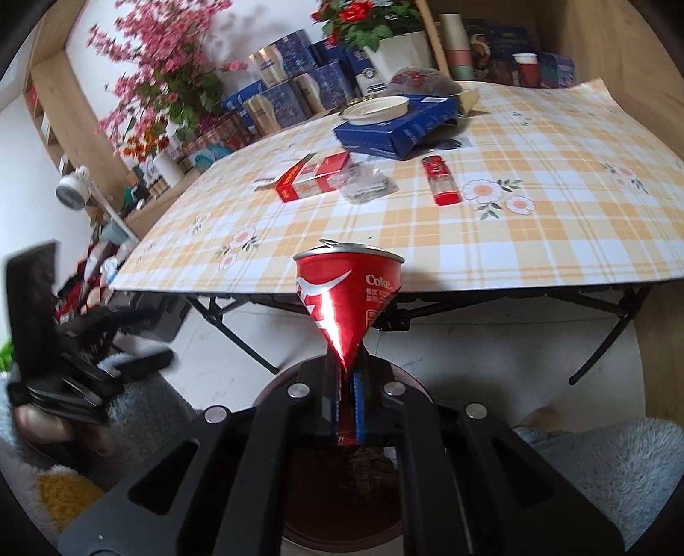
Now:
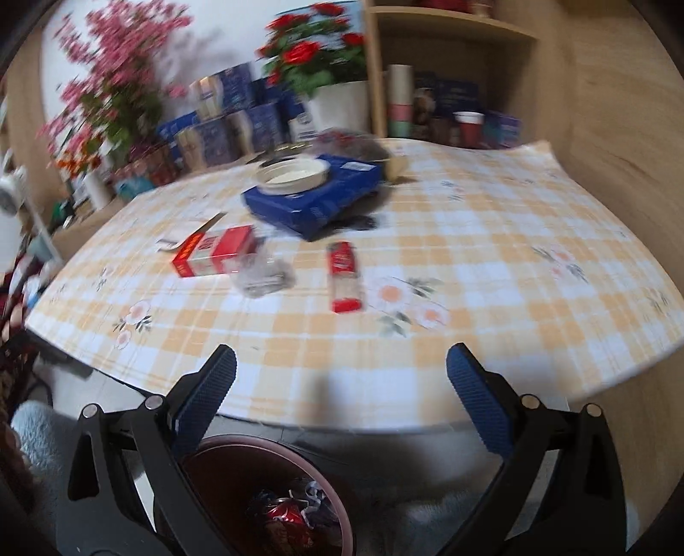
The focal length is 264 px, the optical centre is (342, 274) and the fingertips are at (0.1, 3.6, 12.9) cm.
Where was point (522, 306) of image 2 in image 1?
[595, 204]
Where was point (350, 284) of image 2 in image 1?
[447, 184]
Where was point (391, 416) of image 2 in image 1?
[498, 278]
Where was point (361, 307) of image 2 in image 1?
[460, 200]
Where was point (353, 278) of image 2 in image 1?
[450, 180]
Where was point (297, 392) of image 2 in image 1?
[413, 265]
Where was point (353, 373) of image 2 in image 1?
[461, 247]
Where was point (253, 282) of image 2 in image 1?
[362, 189]
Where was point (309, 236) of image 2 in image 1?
[403, 155]
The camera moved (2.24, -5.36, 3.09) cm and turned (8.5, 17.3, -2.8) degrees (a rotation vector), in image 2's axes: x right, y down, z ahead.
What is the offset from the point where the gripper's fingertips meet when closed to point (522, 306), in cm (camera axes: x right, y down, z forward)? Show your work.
In image 1: (595, 204)
Lens distortion: too large to triangulate
Depth by eye ≈ 18.2 cm
Right of the camera ≈ 15.0 cm
Down from the camera ≈ 2.7 cm
Offset = (right, down, depth) − fingertips = (15.0, 2.7, 18.2) − (0.1, 3.6, 12.9) = (14.9, -0.9, 5.3) cm
If I closed now, would that point be between the fingertips? no
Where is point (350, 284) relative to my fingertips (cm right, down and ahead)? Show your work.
In image 1: (447, 184)
Lens distortion: too large to triangulate
Depth by eye ≈ 21.7 cm
Right of the camera = (x − centre x) × depth ÷ focal length = (350 − 342) × 21.7 ÷ 264 = 0.7 cm
Down from the camera = (y − centre y) × depth ÷ focal length = (284 − 274) × 21.7 ÷ 264 = 0.8 cm
Offset = (right, down, depth) − fingertips = (0.7, 0.8, 21.7) − (0.1, 3.6, 12.9) = (0.6, -2.8, 8.8) cm
If I closed now, would that point be between the fingertips? no
